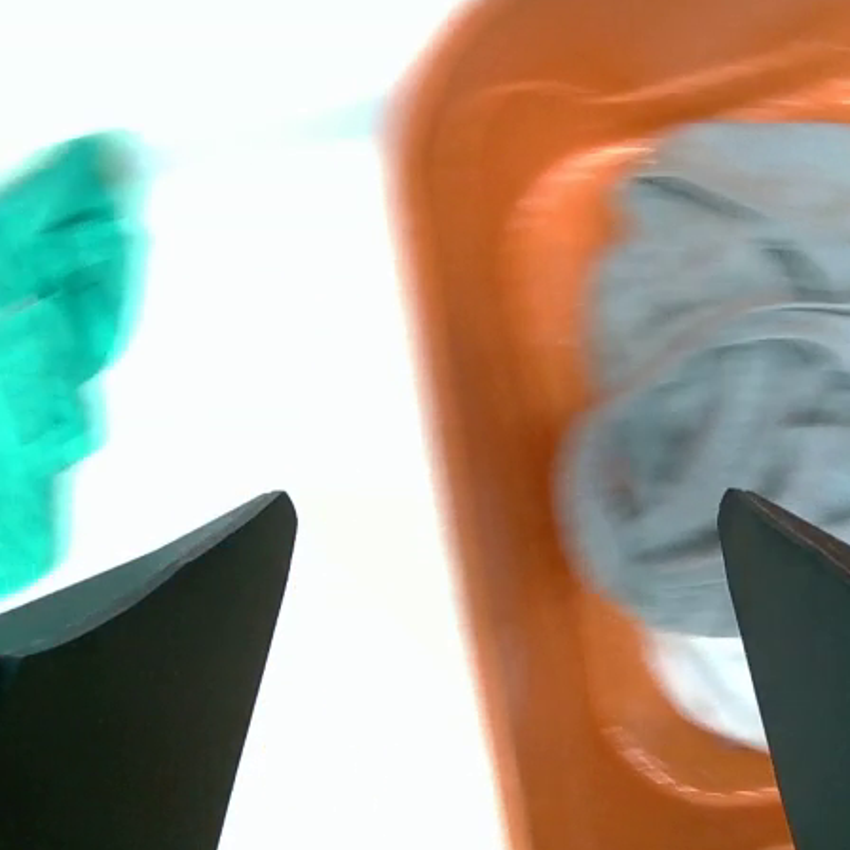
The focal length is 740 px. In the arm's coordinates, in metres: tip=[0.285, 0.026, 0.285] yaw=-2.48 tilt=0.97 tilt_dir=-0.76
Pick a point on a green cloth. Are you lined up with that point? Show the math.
Green cloth: pixel (12, 321)
Spot straight below the gripper: (600, 488)
Gap right in the picture ≈ -0.363 m
Gap up in the picture ≈ 0.100 m
Picture right, in the arm's axes = (cos(yaw), sin(yaw)) = (cos(-2.48), sin(-2.48)) = (-0.789, -0.614)
Picture up, in the arm's axes = (-sin(yaw), cos(yaw)) = (0.614, -0.789)
Move = gap right × picture right + gap up × picture up = -0.363 × (-0.789, -0.614) + 0.100 × (0.614, -0.789) = (0.348, 0.144) m
New position = tip + move = (0.285, 0.026) + (0.348, 0.144) = (0.633, 0.170) m
Length of the move = √(0.348² + 0.144²) = 0.377 m
Lined up (within 0.02 m)? 0.377 ≥ 0.02, so no
